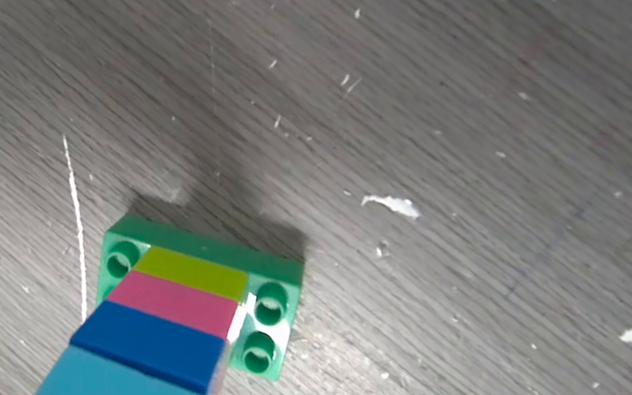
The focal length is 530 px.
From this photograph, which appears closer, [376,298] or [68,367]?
[68,367]

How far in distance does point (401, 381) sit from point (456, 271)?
0.128 ft

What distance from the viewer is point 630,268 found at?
0.577ft

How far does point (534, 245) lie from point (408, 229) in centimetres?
3.3

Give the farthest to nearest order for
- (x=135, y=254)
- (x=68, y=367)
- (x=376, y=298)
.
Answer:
1. (x=376, y=298)
2. (x=135, y=254)
3. (x=68, y=367)

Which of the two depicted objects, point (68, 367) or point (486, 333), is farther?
point (486, 333)

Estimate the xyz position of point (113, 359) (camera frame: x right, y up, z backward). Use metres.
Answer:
(-0.042, -0.032, -0.104)

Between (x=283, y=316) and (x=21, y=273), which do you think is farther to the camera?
(x=21, y=273)

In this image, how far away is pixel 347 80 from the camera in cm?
16.5

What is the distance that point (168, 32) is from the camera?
0.162m

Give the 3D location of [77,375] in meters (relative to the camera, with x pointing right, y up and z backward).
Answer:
(-0.046, -0.032, -0.094)

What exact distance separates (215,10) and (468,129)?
0.258 ft

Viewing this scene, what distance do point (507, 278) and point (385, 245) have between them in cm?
3.4

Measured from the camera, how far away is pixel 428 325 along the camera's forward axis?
0.182 m

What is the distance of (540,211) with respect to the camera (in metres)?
0.173

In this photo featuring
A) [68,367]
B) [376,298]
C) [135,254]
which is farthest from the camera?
[376,298]

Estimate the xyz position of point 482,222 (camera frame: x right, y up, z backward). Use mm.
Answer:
(44, -7, -174)

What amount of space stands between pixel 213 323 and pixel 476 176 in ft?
0.284

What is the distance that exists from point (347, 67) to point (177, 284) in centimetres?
7.6

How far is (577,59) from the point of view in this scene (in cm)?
16.3

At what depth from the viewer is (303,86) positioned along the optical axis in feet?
0.543

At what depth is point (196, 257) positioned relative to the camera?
16.0 cm

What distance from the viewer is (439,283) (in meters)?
0.179
